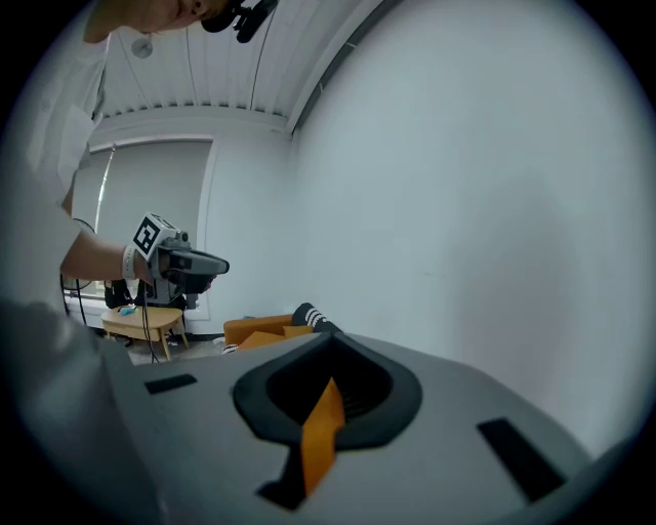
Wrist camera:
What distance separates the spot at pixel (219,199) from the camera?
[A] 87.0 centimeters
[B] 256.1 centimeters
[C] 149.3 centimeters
C
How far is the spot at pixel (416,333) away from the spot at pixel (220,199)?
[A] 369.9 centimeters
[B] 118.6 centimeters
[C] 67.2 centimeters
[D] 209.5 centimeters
D
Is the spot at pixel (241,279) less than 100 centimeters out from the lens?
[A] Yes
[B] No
B
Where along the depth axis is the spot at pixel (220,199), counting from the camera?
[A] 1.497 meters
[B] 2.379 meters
A
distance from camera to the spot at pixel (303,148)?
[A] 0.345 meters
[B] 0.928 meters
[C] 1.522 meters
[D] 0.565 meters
C
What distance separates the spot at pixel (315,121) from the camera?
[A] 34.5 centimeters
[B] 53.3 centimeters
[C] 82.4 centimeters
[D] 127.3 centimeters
D
